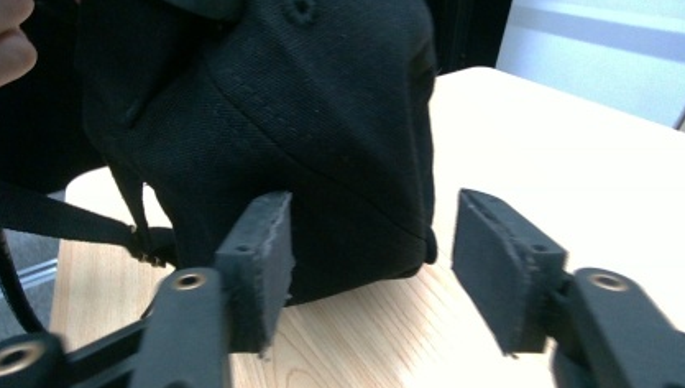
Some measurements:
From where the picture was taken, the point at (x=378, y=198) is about 13.1 cm away.
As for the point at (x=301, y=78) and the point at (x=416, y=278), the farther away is the point at (x=416, y=278).
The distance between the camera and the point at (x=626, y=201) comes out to 30.5 cm.
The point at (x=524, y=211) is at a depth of 29.9 cm.
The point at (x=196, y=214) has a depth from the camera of 11.3 cm.
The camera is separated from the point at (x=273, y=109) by 10.5 cm.
